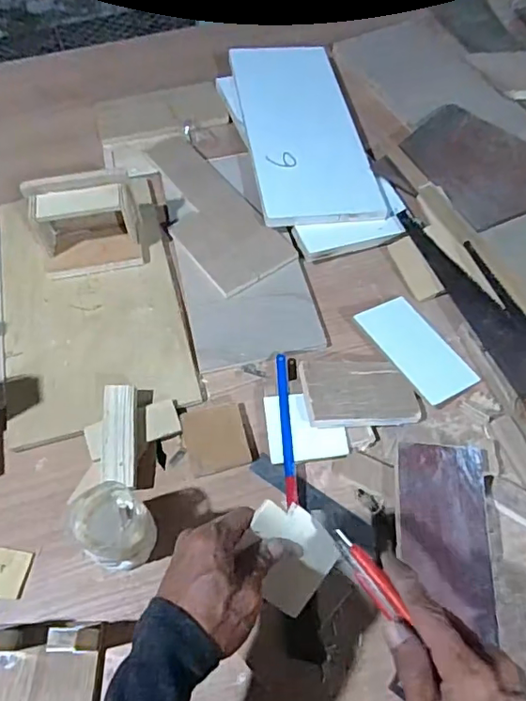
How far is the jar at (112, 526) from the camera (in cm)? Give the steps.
Edge pixels: (89, 488), (142, 565)
Physical size ≈ 8.9 cm
Size in pixels = sqrt((142 - 89)^2 + (565 - 488)^2) = 93 px
Focal length ≈ 530 px
Depth = focal length * physical size / size in pixels = 530 * 8.9 / 93 = 50.7 cm
